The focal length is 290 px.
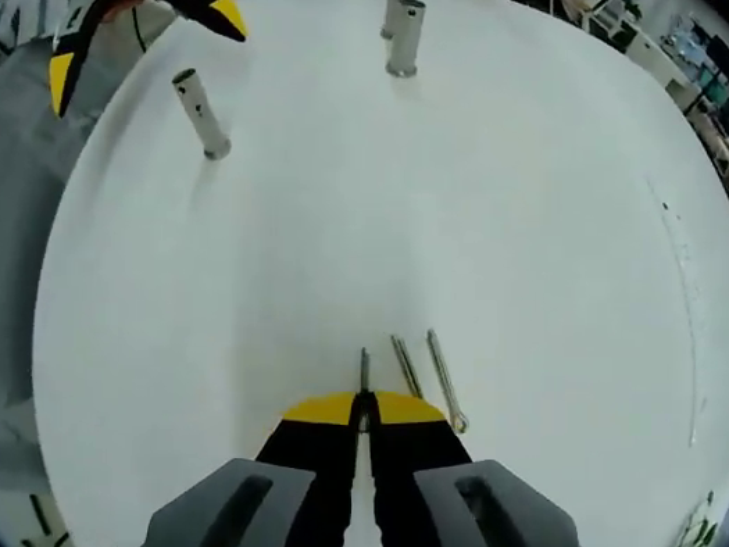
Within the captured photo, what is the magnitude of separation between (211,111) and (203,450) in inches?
7.00

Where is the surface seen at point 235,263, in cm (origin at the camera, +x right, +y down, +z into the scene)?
(-6.5, -0.5, 13.8)

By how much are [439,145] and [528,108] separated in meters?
0.112

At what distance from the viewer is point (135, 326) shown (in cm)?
12.3

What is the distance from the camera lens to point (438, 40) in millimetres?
219

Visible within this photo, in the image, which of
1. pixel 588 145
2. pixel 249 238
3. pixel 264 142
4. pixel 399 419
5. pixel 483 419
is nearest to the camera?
pixel 399 419

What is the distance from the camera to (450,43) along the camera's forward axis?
0.720 feet

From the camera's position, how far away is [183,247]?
0.455 ft

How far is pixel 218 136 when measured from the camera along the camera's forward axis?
14.6 centimetres

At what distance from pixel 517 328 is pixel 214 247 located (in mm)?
162

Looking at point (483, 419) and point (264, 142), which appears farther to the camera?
point (264, 142)

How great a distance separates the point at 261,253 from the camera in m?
0.140

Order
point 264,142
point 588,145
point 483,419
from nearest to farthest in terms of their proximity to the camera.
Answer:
point 483,419 < point 264,142 < point 588,145

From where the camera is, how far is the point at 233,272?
0.136 m

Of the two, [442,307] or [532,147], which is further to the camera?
[532,147]

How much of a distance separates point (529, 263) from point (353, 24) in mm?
281

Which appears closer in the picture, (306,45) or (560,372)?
(560,372)

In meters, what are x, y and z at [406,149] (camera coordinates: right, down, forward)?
(0.026, -0.075, 0.166)

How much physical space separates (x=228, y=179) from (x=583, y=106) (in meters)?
0.346

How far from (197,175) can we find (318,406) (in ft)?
0.492

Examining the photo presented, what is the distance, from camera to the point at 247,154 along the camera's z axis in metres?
0.159

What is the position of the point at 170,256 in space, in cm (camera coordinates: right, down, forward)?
(-10.7, -0.9, 13.7)

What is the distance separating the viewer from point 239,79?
185mm
